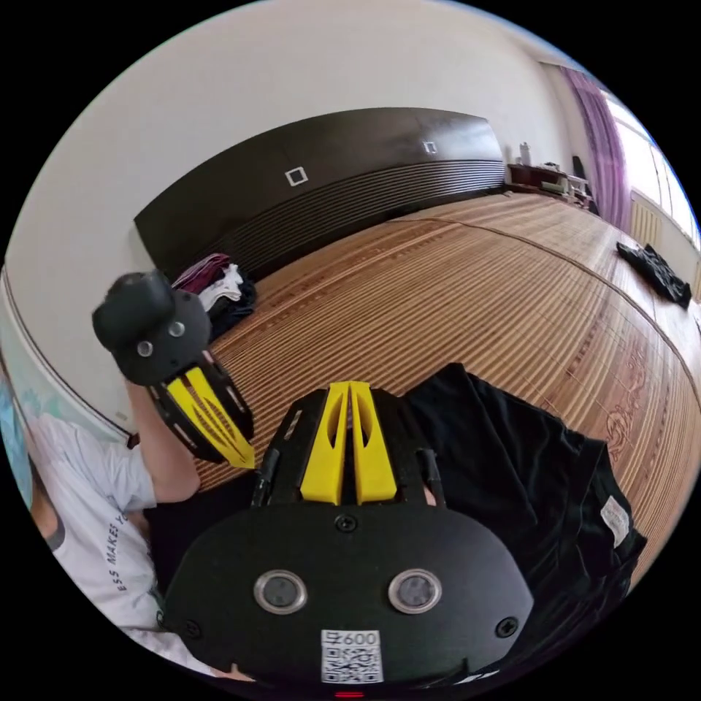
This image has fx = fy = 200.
Question: What's the distance to the surface at (506, 367) from the camera position (cm)?
Answer: Around 36.2 cm

Question: Judging by depth only, is the surface at (227, 211) nearer to the viewer than the surface at (391, 205)? (yes/no)
Answer: Yes

Question: Need to know the nearer one: the surface at (499, 199) or the surface at (201, 508).
Answer: The surface at (201, 508)

Question: From the camera, how far is the surface at (534, 355) (cm)?
Answer: Around 34.5 cm

Question: What's the distance from my viewpoint to the surface at (458, 419) (cm)?
Answer: Around 32.9 cm

